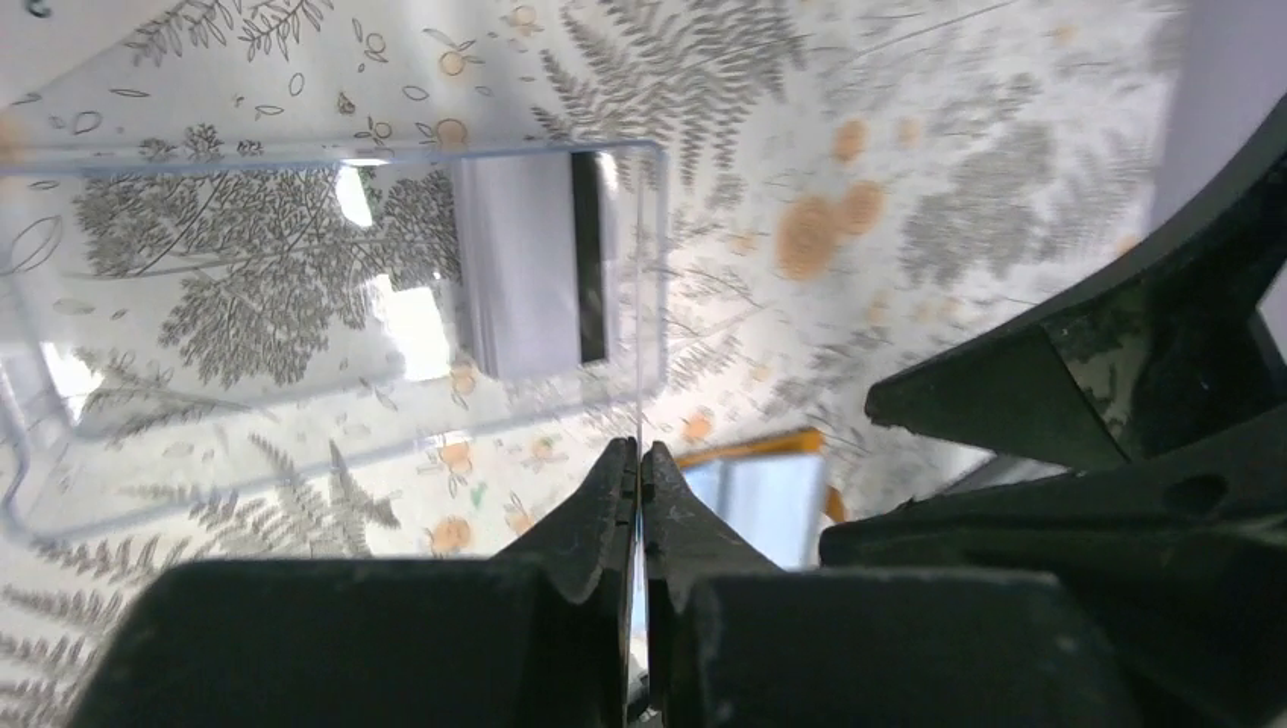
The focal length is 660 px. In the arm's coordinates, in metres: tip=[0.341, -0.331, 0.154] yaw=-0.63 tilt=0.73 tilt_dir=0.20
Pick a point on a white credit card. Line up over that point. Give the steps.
White credit card: pixel (55, 31)
Going straight down, the gripper lands at: (454, 307)
Error right in the image ≈ -0.105 m
Error up in the image ≈ 0.094 m
Image right, in the arm's axes = (cos(yaw), sin(yaw)) = (cos(-0.63), sin(-0.63)) = (0.808, -0.589)
Image up, in the arm's axes = (-sin(yaw), cos(yaw)) = (0.589, 0.808)
Move = error right × image right + error up × image up = -0.105 × (0.808, -0.589) + 0.094 × (0.589, 0.808) = (-0.029, 0.138) m
Target = tip + move = (0.341, -0.331) + (-0.029, 0.138) = (0.312, -0.193) m
Length of the move = √((-0.029)² + 0.138²) = 0.141 m
Lined up already (within 0.02 m)? 0.141 ≥ 0.02, so no
